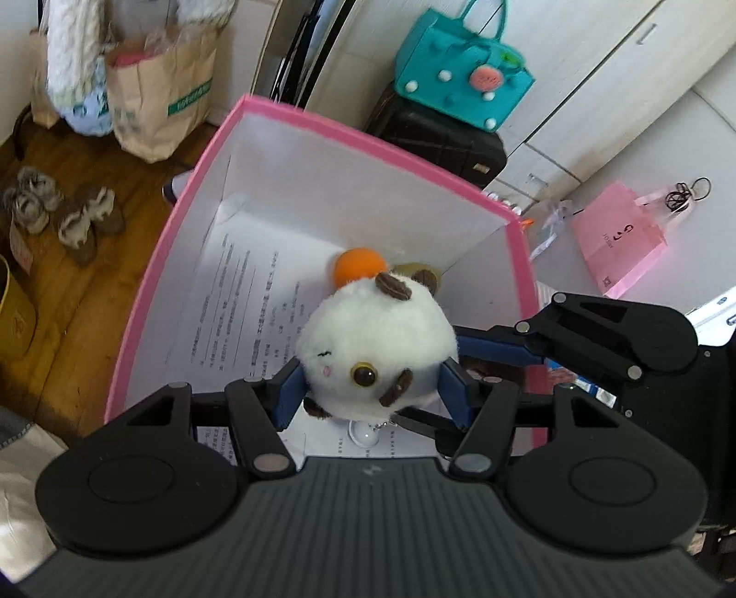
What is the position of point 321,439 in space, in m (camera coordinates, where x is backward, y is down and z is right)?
(-0.205, 0.101, -0.032)

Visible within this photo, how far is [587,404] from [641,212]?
1.063 m

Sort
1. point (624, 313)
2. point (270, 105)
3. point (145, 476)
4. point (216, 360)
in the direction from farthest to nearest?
point (216, 360)
point (270, 105)
point (624, 313)
point (145, 476)

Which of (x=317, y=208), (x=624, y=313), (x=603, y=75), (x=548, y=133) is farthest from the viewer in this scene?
(x=548, y=133)

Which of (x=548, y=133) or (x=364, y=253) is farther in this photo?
(x=548, y=133)

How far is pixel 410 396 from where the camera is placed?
0.456 ft

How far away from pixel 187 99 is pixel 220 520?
977 millimetres

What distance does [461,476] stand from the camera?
2.13 inches

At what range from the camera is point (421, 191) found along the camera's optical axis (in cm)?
22.0

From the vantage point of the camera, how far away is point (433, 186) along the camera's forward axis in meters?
0.216

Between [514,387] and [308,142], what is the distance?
171 mm

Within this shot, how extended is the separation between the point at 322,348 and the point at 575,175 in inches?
51.07

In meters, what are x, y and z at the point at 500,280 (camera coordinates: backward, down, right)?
(-0.230, -0.002, 0.092)

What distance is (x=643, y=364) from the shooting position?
0.376 feet

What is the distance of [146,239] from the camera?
2.728ft

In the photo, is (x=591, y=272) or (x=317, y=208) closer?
(x=317, y=208)

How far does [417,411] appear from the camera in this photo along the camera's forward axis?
151 mm

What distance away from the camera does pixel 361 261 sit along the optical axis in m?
0.241

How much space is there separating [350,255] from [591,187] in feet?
4.014

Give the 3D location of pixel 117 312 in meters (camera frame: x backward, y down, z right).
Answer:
(-0.717, 0.075, -0.663)

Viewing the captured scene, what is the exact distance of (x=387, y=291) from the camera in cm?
15.0

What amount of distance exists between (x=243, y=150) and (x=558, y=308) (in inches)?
8.07

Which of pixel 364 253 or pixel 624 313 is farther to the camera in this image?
pixel 364 253
